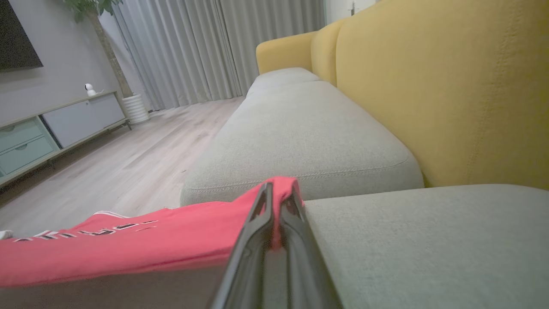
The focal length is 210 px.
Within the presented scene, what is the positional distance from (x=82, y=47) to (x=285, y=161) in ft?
11.192

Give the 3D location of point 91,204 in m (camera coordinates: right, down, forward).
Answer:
(-1.047, 0.191, 1.175)

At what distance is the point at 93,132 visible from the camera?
211.4cm

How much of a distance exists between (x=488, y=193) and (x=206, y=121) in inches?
96.62

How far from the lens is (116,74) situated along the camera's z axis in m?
2.704

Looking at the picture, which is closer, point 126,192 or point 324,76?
point 126,192

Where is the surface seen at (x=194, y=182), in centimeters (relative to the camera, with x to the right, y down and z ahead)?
(-18.7, 2.6, 48.8)

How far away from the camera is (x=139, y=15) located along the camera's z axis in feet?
9.826

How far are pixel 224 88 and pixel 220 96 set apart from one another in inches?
6.35

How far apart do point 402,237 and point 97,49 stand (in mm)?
3832

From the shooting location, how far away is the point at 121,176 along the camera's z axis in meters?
1.452

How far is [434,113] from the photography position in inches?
16.85

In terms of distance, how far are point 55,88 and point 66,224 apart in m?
1.971

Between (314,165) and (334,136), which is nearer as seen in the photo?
(314,165)

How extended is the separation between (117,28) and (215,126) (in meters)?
2.622

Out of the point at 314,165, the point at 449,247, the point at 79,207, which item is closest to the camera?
the point at 449,247

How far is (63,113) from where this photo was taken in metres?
1.827

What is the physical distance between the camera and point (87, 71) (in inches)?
97.07

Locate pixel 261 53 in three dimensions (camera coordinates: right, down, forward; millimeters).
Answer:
(-158, -1403, 2481)

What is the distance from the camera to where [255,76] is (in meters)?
3.327

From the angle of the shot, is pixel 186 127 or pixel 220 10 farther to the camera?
pixel 220 10

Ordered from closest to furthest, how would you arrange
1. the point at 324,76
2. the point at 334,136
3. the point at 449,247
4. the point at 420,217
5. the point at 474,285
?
the point at 474,285 → the point at 449,247 → the point at 420,217 → the point at 334,136 → the point at 324,76

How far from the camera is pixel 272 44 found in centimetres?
242.5
